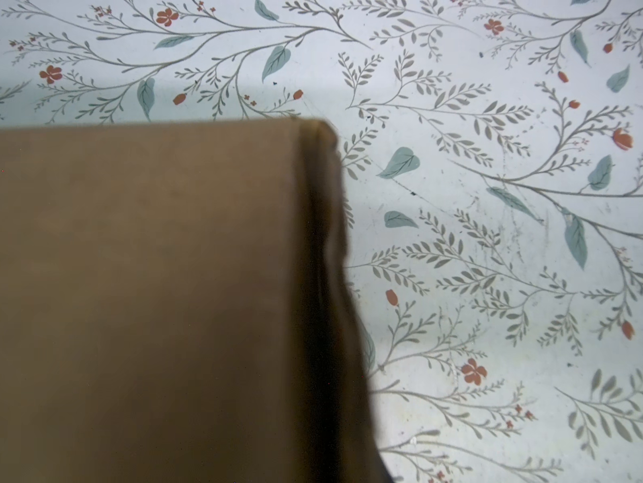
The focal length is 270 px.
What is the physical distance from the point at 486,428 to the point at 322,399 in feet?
0.323

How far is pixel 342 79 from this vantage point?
20.0 cm

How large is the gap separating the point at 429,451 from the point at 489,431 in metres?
0.038

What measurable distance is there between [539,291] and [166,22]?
32.3cm

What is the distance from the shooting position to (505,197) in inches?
7.34

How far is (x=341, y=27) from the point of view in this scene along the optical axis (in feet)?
0.686

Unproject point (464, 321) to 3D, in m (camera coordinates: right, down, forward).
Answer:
(0.091, 0.047, 0.170)

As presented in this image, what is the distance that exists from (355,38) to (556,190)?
0.598 ft

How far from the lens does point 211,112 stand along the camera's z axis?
193 mm

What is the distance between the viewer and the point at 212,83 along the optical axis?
197 mm

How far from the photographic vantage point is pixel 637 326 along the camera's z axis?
17.2cm

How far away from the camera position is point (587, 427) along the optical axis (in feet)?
0.526

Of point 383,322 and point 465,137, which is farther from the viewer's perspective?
point 465,137

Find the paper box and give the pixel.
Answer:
(124, 292)

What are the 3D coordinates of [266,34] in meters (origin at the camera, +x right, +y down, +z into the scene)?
(-0.042, -0.150, 0.206)

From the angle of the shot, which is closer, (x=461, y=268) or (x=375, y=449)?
(x=375, y=449)

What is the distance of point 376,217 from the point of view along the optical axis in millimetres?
182

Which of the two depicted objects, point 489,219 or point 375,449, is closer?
point 375,449
